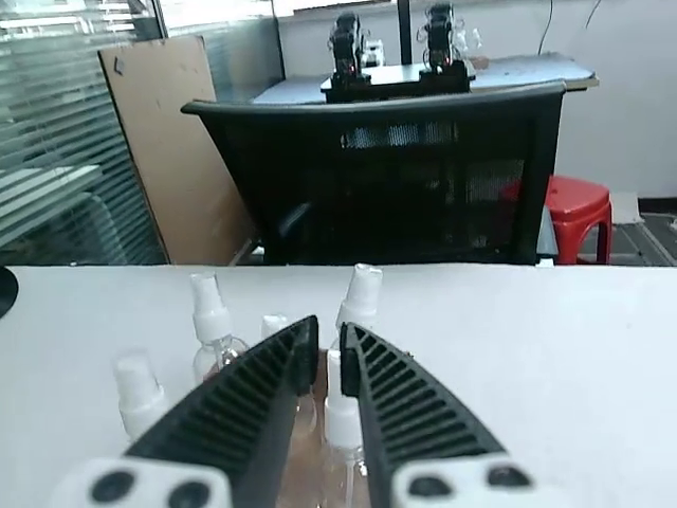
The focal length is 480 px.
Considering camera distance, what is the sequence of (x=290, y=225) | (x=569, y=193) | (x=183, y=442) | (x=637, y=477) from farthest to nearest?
(x=569, y=193) → (x=290, y=225) → (x=637, y=477) → (x=183, y=442)

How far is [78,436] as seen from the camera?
0.44 m

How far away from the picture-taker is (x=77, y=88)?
93.4cm

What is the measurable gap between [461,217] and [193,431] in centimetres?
69.6

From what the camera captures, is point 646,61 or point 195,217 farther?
point 646,61

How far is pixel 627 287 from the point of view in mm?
501

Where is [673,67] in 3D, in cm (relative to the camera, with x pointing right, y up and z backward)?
(131.7, 69.6, -184.9)

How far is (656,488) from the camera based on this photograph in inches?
12.40

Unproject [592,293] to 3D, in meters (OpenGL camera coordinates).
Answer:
(0.269, -0.048, -0.500)

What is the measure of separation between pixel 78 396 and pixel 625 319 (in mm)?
546

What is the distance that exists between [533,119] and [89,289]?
0.65m

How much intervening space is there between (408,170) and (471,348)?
32.7cm

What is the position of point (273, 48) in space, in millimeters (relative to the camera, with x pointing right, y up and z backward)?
(-238, 799, -1935)

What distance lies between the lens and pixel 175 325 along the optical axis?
0.57 m

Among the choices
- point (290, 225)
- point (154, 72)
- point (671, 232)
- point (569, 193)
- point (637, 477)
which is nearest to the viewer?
point (637, 477)

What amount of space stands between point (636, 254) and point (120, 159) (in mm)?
1772

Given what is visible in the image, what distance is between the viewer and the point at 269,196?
30.18 inches

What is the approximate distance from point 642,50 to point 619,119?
0.27 m

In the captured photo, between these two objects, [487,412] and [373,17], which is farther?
[373,17]

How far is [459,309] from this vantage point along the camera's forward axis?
1.667 ft

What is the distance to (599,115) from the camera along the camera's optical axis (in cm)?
198.9

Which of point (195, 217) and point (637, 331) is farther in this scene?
point (195, 217)

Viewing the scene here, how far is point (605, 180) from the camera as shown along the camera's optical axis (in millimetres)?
2125
